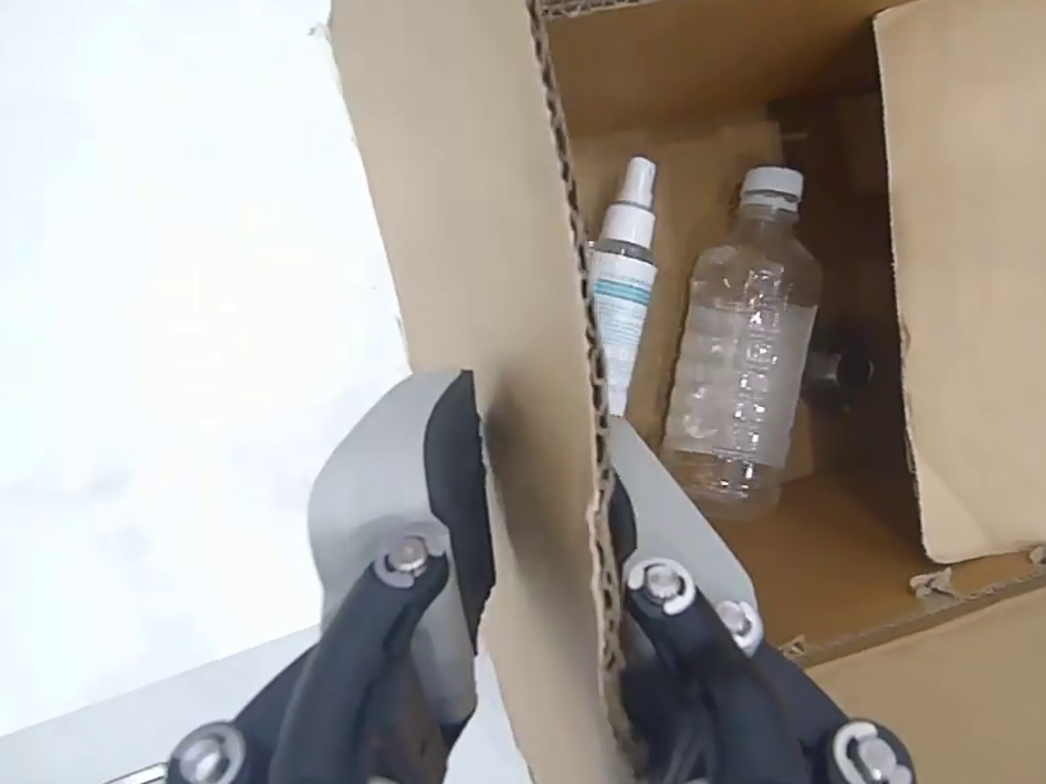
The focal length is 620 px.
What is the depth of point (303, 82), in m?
0.305
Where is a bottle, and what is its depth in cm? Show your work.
Pixel: (754, 291)
Endpoints: (684, 331), (804, 351)
Apparent span = sqrt((804 - 684)**2 + (351 - 331)**2) = 122 px
True span ~ 5.7 cm
Distance from the camera = focal length * true span / apparent span = 620 * 5.7 / 122 = 29.0 cm
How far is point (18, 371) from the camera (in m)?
0.303
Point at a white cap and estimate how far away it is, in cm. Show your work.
Pixel: (628, 221)
Endpoints: (625, 242), (642, 157)
Apparent span = sqrt((642 - 625)**2 + (242 - 157)**2) = 87 px
True span ~ 3.9 cm
Distance from the camera = focal length * true span / apparent span = 620 * 3.9 / 87 = 27.8 cm
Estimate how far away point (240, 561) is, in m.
0.341
